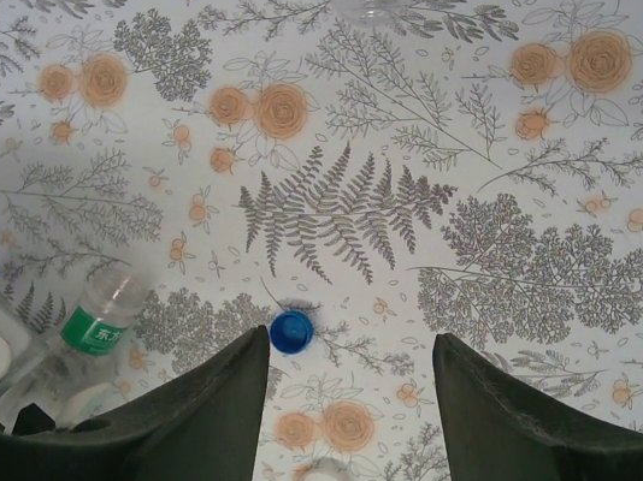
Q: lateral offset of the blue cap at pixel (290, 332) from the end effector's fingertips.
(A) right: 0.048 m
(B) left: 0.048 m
(B)
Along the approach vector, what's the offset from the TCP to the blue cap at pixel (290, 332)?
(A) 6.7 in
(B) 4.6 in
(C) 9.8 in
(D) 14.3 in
(B)
